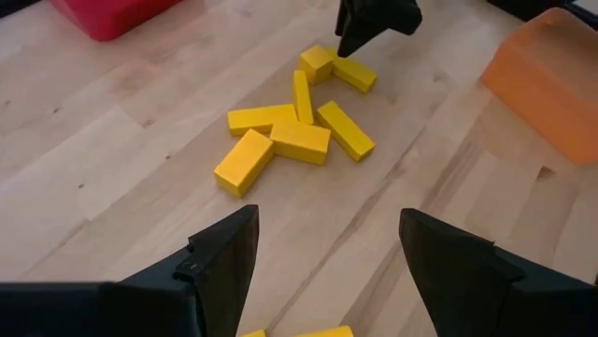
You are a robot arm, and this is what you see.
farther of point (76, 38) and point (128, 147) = Point (76, 38).
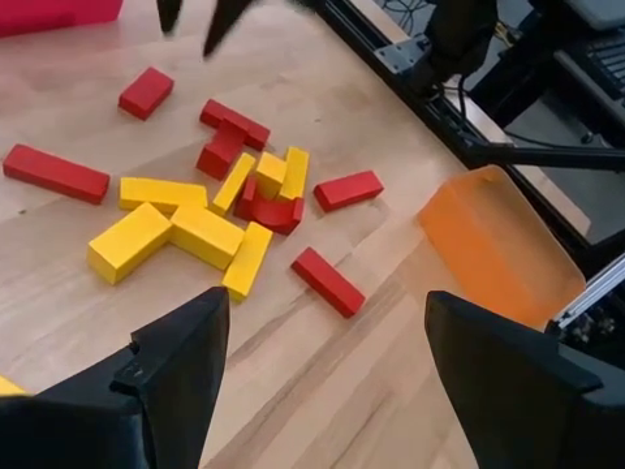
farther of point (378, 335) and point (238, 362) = Point (378, 335).
